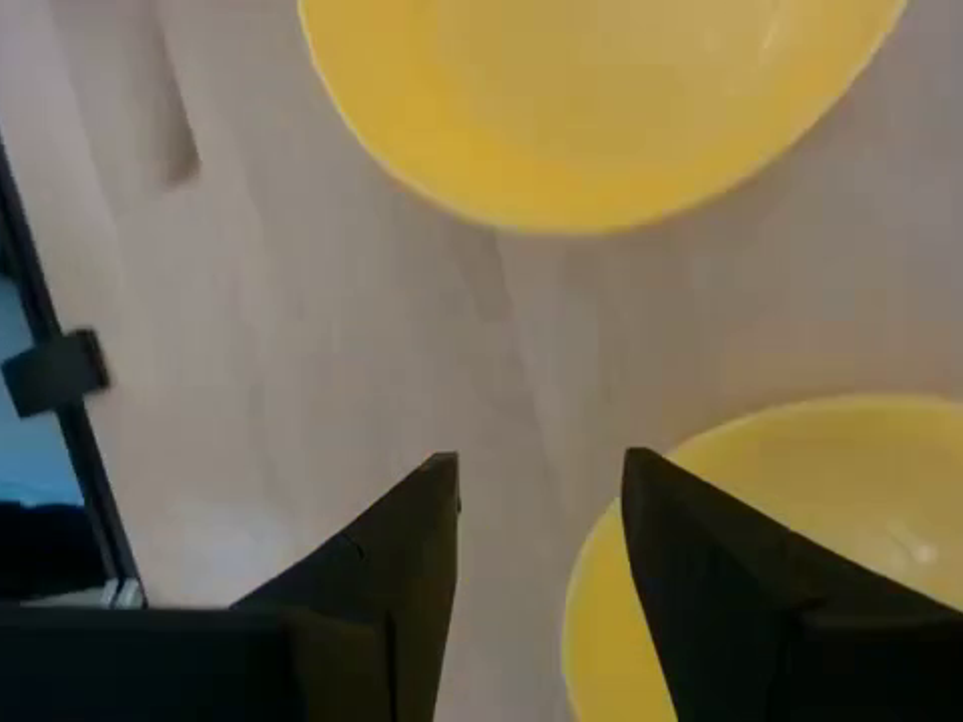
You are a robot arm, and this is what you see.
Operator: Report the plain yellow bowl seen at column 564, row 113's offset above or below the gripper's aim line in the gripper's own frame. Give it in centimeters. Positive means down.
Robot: -5.8
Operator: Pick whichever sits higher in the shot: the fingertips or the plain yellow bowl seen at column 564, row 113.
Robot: the plain yellow bowl seen at column 564, row 113
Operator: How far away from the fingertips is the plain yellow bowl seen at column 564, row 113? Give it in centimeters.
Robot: 9.7
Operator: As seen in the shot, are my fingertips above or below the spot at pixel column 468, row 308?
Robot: below
